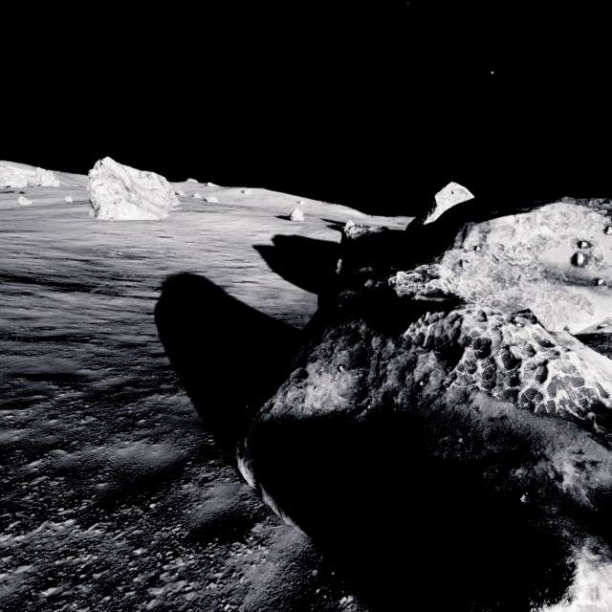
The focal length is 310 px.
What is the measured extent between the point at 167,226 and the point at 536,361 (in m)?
40.2

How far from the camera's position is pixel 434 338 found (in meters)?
3.29

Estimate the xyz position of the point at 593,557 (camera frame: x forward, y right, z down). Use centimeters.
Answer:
(164, 154, 134)

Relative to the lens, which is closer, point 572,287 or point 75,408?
point 75,408

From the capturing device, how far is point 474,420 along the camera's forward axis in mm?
2586

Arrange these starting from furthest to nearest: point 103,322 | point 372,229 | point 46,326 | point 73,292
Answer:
point 372,229 → point 73,292 → point 103,322 → point 46,326

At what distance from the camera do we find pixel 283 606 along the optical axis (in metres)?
2.49

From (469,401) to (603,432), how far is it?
89 cm

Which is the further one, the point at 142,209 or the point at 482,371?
the point at 142,209

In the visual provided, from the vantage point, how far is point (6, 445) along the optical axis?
3967 mm

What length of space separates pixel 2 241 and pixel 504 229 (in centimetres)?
3098

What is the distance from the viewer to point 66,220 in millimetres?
34844

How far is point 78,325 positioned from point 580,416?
1188 cm

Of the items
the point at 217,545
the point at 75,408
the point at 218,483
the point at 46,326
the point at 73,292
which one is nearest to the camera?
the point at 217,545

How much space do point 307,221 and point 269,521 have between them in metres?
45.9

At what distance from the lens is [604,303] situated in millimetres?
10992

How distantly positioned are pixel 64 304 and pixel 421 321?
526 inches

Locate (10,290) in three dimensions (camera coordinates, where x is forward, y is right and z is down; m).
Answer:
(12.25, -11.81, -0.63)

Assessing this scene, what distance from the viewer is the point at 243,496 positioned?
3.54 metres

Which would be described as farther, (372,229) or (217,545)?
(372,229)

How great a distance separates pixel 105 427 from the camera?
456 centimetres

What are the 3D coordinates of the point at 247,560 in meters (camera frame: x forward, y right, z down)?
(2.82, -0.54, 2.35)

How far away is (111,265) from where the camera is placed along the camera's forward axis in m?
20.2
